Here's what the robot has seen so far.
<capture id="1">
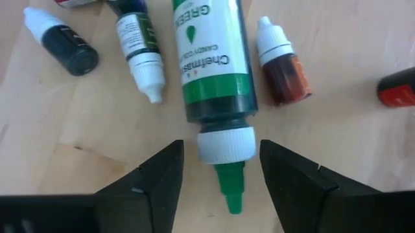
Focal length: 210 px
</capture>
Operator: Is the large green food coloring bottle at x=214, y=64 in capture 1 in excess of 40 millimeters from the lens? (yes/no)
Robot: Yes
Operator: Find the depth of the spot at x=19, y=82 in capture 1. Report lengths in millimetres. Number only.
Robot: 128
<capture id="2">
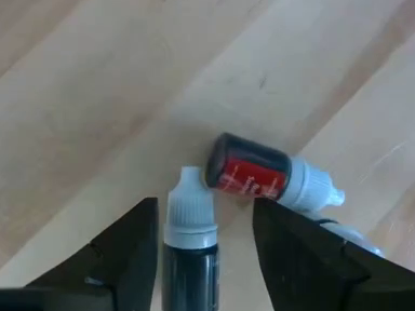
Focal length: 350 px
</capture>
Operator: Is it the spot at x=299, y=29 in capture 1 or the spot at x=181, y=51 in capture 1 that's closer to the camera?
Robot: spot at x=181, y=51 in capture 1
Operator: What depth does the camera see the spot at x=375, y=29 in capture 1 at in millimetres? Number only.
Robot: 121
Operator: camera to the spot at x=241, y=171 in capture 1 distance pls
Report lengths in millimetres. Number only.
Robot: 97
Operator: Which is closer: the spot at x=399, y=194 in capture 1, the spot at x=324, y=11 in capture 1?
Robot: spot at x=399, y=194 in capture 1
